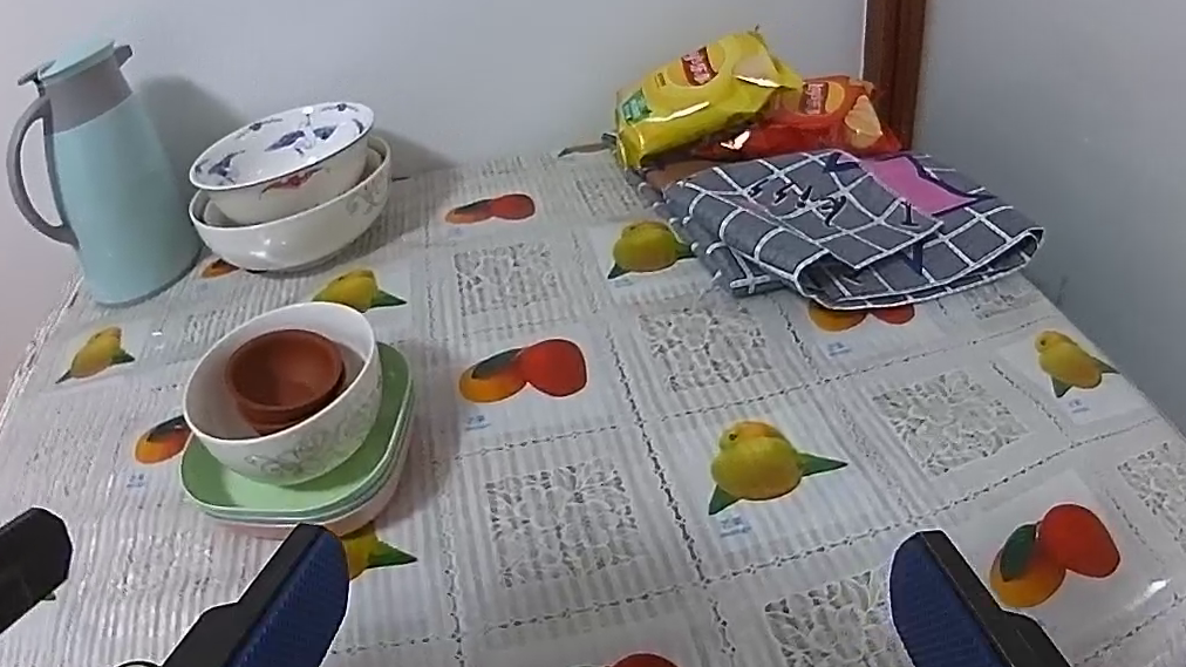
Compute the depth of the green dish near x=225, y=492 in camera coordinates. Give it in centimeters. 36.2 centimeters
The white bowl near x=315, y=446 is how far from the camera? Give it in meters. 0.349 meters
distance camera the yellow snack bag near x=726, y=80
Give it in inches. 25.0 inches
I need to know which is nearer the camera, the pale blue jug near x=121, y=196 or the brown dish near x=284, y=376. the brown dish
